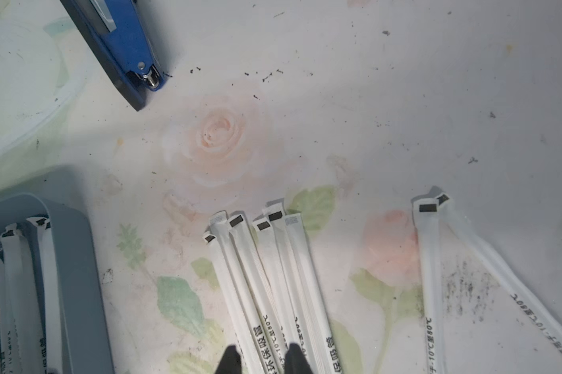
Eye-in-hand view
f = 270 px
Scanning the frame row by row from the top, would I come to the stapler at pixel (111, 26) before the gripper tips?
Yes.

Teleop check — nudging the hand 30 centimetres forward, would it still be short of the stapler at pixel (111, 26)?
No.

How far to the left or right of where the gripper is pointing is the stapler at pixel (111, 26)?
Left by 12.0 centimetres.

